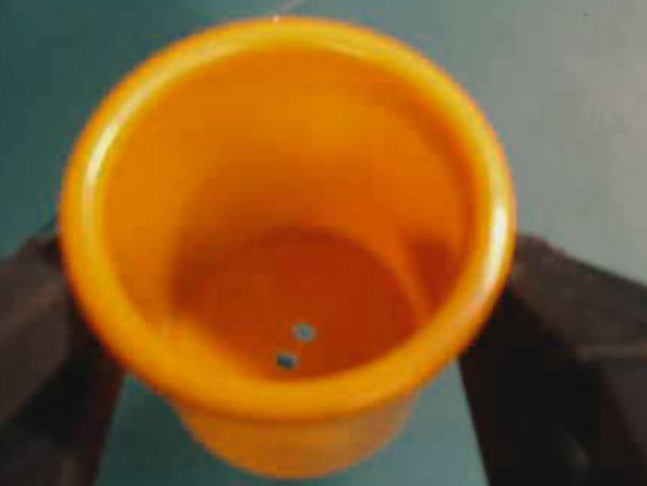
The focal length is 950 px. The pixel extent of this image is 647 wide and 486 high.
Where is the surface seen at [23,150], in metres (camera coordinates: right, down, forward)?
(-0.063, -0.019, 0.197)

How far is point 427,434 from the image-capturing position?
18.1 cm

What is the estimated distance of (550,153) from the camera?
0.671 ft

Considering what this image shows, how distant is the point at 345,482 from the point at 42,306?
3.27 inches

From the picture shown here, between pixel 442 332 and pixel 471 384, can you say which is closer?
pixel 442 332

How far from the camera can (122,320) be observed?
11.1cm

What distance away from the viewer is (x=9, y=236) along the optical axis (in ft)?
0.624

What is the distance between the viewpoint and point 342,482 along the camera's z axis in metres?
0.176

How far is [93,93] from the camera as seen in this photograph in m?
0.203

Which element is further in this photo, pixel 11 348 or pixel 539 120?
pixel 539 120

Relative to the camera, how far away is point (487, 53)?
0.700 ft

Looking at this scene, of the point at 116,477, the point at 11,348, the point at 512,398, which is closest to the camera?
the point at 11,348

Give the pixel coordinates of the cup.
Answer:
[288, 239]

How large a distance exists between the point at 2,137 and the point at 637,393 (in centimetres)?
14.8

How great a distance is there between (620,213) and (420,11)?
0.208ft

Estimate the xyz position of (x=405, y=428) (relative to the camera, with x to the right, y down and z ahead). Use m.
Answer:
(0.015, 0.035, 0.181)

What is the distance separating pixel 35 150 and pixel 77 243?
90mm

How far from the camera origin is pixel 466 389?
0.143 meters
